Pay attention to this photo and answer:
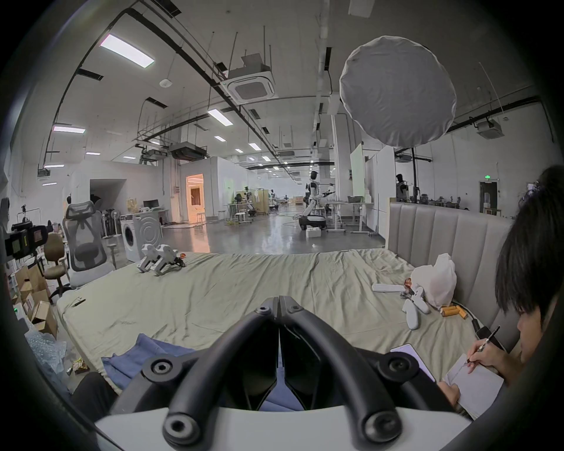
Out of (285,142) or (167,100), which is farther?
(285,142)

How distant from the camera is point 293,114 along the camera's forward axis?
6.735 m

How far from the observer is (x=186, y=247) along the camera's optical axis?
3.362 meters

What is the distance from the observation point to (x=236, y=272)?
0.917m

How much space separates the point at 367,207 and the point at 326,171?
3.787 m

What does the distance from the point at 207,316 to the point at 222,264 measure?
1.767ft

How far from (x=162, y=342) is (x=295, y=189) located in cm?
748.7

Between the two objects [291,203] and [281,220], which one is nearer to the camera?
[281,220]

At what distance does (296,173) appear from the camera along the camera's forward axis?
7489 millimetres

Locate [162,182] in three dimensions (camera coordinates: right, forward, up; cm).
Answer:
(-578.2, 656.6, 211.2)

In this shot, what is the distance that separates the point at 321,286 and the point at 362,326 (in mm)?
297

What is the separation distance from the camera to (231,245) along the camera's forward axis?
3.423 m

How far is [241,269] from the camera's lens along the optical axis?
95.0 centimetres

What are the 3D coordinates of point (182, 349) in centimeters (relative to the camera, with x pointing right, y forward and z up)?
(-29.1, 34.0, -36.1)

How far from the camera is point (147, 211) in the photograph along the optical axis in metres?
2.320

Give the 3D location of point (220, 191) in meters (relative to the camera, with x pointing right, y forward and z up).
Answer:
(-2.812, 7.182, 1.575)

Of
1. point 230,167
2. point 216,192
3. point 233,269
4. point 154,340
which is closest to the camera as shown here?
point 154,340

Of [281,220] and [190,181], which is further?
[190,181]

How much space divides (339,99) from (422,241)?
4338mm

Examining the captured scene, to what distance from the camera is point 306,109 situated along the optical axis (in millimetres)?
6278

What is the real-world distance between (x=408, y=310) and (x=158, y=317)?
91.4 centimetres

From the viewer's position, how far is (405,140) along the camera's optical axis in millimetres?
903

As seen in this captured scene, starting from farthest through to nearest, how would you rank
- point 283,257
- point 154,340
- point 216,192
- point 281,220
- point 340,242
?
point 216,192
point 281,220
point 340,242
point 283,257
point 154,340
